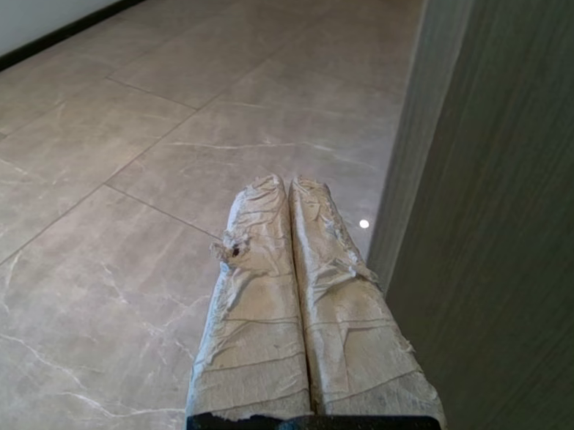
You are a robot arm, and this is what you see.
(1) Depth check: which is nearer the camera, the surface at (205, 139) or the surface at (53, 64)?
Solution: The surface at (205, 139)
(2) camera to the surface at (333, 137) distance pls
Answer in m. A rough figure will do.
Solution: Around 1.4 meters
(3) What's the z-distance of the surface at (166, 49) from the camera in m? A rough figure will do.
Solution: Around 1.7 meters
